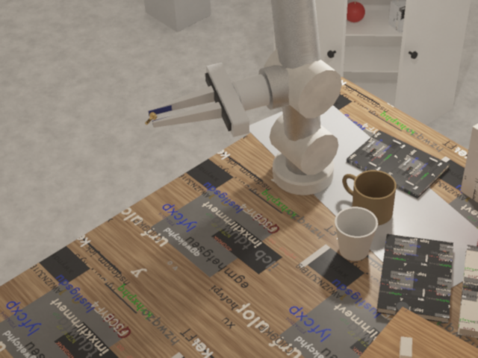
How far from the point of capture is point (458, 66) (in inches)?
128.56

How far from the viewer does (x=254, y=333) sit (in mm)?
1610

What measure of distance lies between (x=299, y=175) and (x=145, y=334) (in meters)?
0.482

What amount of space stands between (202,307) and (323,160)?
407 millimetres

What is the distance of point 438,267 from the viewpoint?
169.0 centimetres

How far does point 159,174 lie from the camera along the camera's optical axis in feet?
10.471

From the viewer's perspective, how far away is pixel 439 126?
10.951ft

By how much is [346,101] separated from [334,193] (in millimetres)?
319

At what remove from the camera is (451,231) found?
5.830 feet

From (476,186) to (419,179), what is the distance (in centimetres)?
12.1

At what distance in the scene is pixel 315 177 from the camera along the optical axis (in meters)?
1.855

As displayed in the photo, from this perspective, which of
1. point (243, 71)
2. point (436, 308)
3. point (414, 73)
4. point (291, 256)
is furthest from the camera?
point (243, 71)

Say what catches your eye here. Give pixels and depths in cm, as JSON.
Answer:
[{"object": "book", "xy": [417, 277], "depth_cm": 167.4}]

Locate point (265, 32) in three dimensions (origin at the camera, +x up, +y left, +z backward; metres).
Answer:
(0.633, -0.114, -3.835)

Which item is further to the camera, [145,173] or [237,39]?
[237,39]

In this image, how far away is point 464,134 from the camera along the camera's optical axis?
3.298m

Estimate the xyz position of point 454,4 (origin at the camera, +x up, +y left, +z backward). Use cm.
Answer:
(59.4, -73.4, -302.9)

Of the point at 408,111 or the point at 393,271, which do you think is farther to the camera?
the point at 408,111
